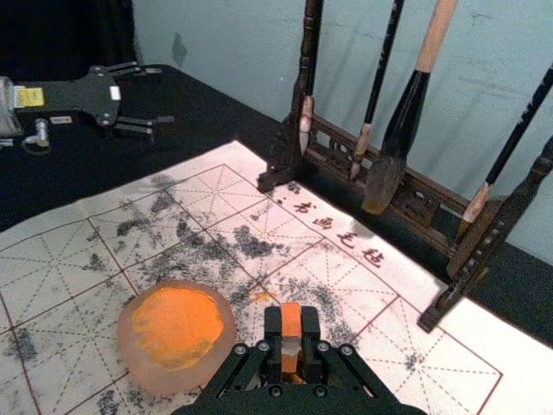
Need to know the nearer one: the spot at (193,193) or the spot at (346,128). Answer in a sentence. The spot at (193,193) is the nearer one.
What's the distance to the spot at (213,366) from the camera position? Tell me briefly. 26.6 centimetres or so.
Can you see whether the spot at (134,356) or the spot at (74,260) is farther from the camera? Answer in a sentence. My answer is the spot at (74,260).
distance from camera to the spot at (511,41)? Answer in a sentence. Its depth is about 32.8 centimetres.
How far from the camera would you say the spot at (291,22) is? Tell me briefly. Approximately 50.8 centimetres.
